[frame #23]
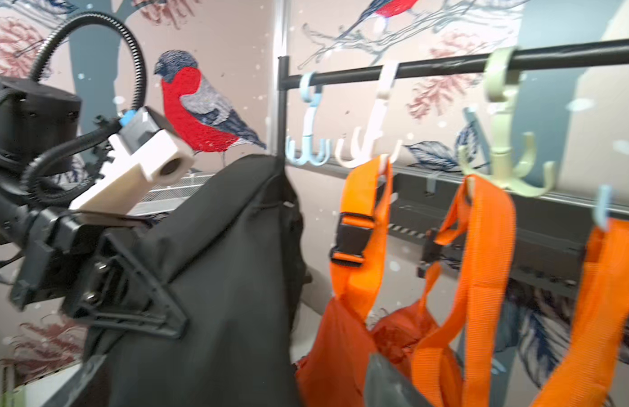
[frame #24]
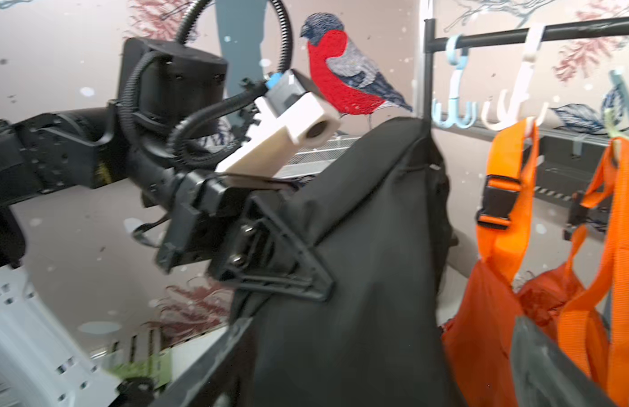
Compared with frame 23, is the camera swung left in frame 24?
Yes

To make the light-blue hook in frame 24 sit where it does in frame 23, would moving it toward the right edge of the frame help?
No

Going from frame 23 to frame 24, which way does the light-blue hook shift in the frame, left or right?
Right

